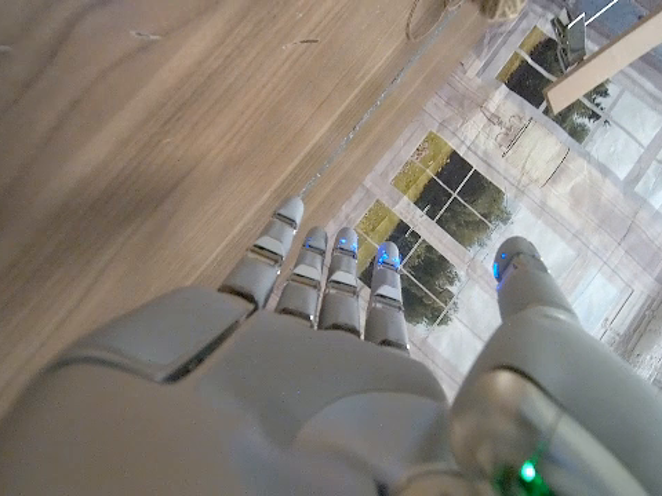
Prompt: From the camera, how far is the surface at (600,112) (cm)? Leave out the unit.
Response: 62.8

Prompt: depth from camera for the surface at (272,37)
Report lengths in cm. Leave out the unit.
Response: 19.4

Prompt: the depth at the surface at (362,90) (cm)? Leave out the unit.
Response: 34.6

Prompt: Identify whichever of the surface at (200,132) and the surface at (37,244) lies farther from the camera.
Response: surface at (200,132)

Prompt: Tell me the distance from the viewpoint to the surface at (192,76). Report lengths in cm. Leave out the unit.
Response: 17.0

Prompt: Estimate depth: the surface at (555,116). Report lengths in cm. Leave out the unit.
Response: 64.0

